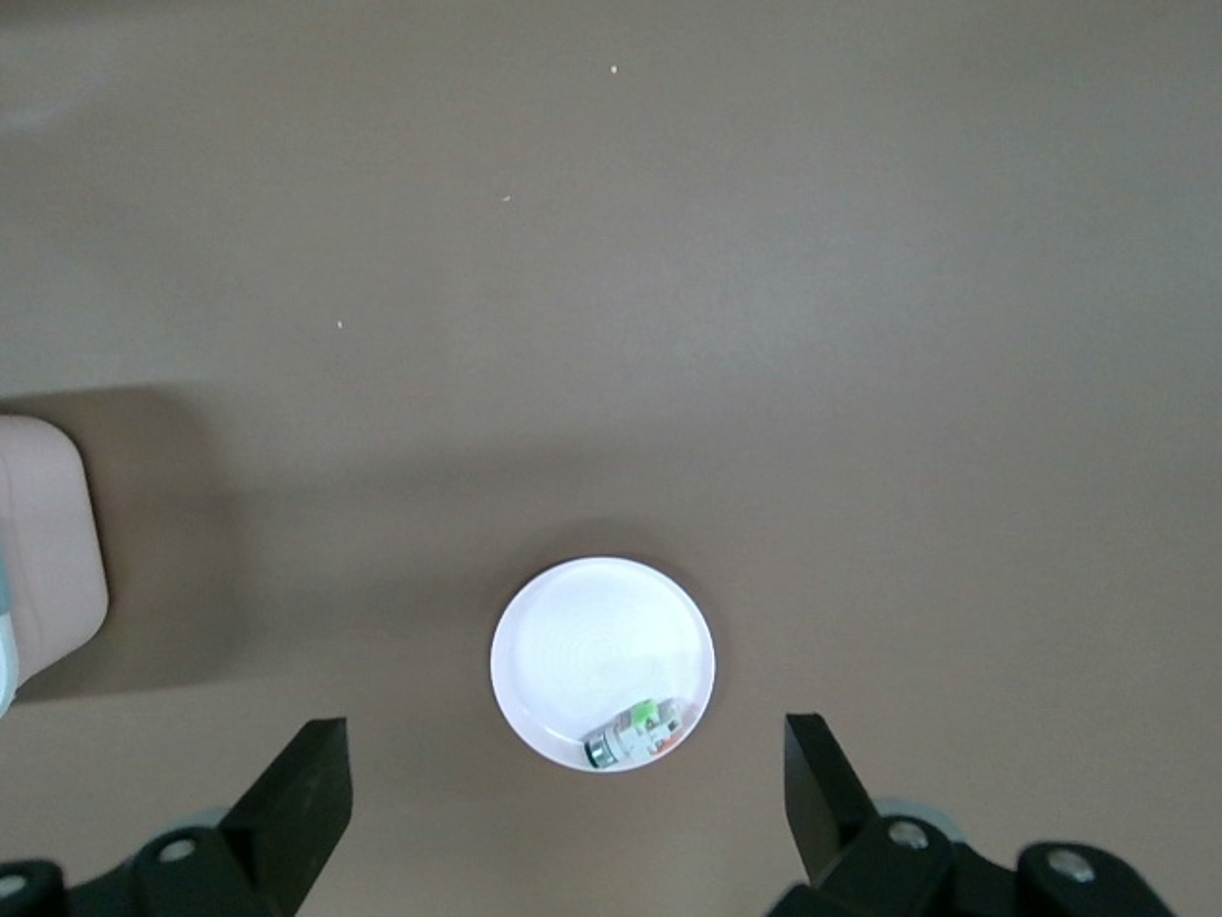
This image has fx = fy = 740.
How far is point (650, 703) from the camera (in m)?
0.62
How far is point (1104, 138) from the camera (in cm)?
57.1
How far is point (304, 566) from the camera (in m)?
0.62
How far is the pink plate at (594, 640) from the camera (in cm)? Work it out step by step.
Real span ≈ 18.7 cm
Edges: (489, 663), (715, 663)
Apparent span = 715 − 489 = 226 px
Depth = focal length × real span / apparent span = 740 × 18.7 / 226 = 61.2 cm
